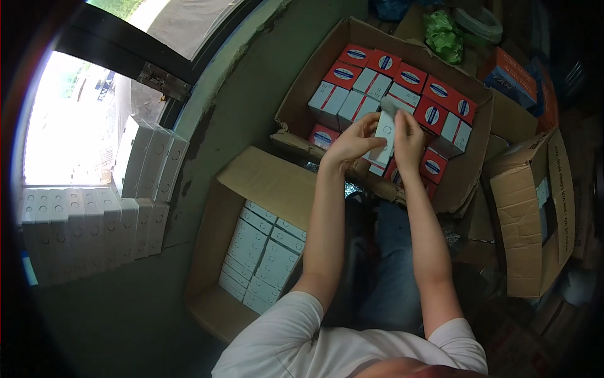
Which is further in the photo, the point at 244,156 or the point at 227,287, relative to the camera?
the point at 227,287

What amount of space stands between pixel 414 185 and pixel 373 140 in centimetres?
11.0

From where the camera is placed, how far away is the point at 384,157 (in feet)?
1.21

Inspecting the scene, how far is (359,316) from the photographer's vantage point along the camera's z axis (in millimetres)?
449

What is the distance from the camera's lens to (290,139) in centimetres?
54.0

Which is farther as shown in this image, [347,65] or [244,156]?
[347,65]

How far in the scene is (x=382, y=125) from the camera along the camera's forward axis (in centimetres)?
34.8

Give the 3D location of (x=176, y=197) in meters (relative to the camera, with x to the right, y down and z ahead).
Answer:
(-0.295, 0.006, 0.346)

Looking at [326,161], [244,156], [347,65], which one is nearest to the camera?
[326,161]

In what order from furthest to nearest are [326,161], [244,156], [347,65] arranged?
[347,65]
[244,156]
[326,161]

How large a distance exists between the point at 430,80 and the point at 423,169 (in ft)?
1.26

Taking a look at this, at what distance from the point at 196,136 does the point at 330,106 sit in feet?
1.60

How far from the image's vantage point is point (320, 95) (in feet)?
2.15

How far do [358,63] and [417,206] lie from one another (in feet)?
2.05

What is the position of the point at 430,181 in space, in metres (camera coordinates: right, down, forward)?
(0.517, -0.054, 0.734)

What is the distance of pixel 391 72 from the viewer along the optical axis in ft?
1.97

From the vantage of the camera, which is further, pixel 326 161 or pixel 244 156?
pixel 244 156

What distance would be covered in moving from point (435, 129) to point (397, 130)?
0.41m

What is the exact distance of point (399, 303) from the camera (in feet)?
1.15

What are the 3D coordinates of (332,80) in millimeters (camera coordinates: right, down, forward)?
(78, -437, 650)

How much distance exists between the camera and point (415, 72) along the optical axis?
1.887ft

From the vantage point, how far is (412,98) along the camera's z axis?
1.913 ft

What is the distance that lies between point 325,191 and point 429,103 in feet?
1.92
